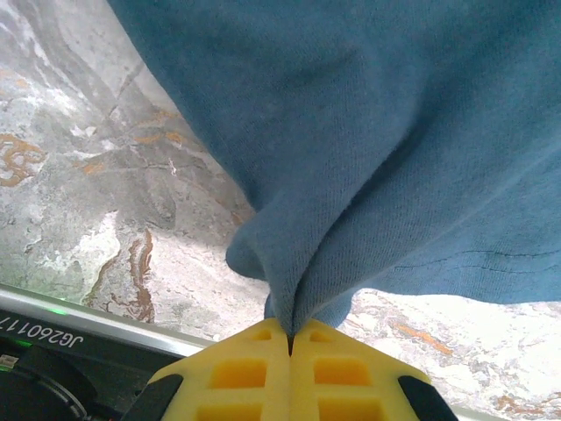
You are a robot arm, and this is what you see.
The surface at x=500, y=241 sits 0.105 meters from the camera.
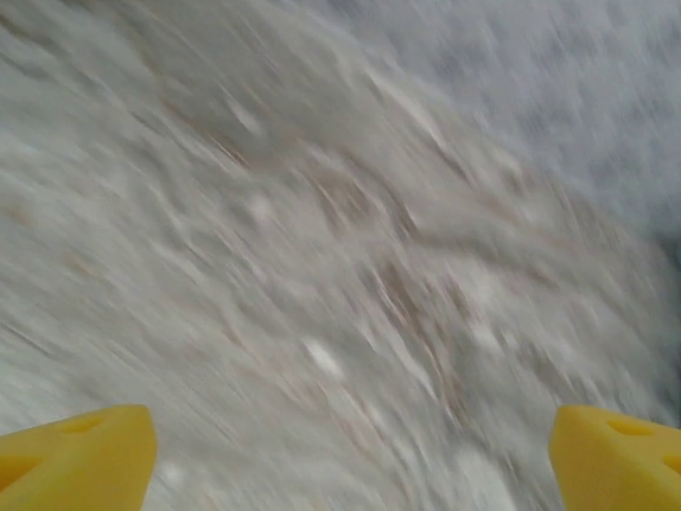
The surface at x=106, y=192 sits 0.276 meters from the camera.
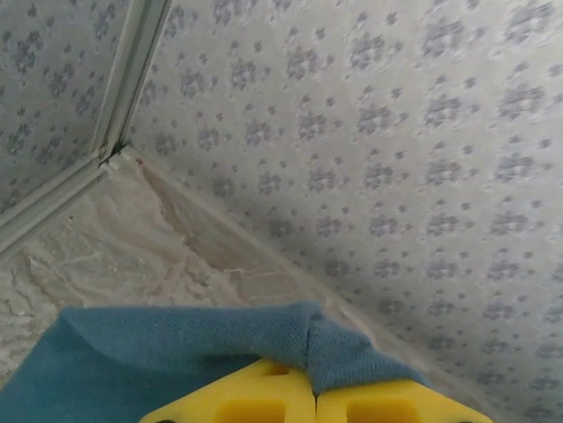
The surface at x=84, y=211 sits 0.632 meters from the camera.
